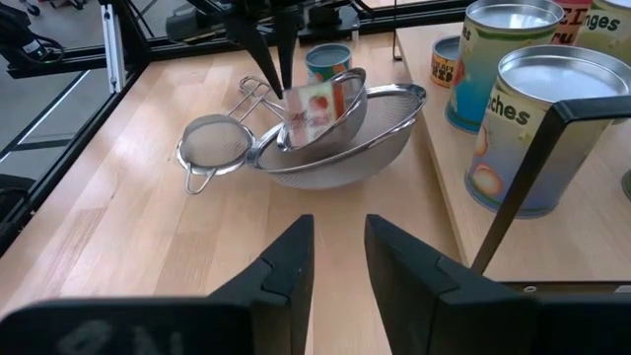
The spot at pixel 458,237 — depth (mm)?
234

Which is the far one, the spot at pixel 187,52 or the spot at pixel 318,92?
spot at pixel 187,52

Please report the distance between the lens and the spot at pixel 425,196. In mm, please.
313

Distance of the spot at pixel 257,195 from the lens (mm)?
342

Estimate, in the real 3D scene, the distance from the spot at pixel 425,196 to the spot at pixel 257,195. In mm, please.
171

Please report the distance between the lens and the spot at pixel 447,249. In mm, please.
271

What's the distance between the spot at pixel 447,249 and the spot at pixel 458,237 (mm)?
41

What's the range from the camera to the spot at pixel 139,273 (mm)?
294

